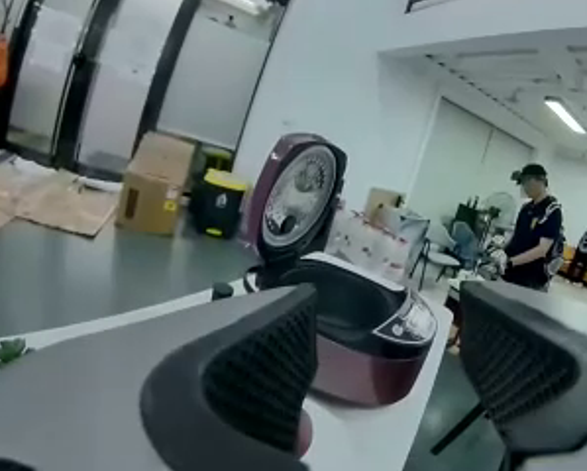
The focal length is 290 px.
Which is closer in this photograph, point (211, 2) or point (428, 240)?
point (211, 2)

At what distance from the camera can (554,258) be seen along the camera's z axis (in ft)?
5.148

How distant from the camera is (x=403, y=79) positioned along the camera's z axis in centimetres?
315.9

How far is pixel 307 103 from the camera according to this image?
303.2cm

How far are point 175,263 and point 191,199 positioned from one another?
107.4 cm

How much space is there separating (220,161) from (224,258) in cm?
134.8

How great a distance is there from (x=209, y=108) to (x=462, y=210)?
3.835 meters

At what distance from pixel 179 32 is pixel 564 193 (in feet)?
23.069

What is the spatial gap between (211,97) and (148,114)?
0.663 metres

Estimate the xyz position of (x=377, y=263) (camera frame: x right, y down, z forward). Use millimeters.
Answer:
(841, 316, 3040)

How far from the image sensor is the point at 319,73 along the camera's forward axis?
291.8 centimetres

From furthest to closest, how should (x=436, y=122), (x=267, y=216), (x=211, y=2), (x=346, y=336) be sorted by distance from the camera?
(x=436, y=122) > (x=211, y=2) > (x=267, y=216) > (x=346, y=336)

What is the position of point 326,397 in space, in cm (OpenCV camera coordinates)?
(4.9, 31.4, 57.9)

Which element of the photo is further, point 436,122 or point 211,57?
point 436,122

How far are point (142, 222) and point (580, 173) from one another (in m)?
7.000

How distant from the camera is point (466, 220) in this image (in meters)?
4.165

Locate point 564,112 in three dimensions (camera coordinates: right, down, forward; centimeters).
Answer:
(285.0, -115.1, 209.0)

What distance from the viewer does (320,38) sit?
2744 millimetres

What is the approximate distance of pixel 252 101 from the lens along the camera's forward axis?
2.989 metres

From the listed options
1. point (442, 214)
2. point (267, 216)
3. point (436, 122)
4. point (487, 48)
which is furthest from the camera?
point (442, 214)

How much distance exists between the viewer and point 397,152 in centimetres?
357.2

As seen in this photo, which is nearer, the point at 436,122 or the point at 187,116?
the point at 187,116

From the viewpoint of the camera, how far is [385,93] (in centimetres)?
318.3
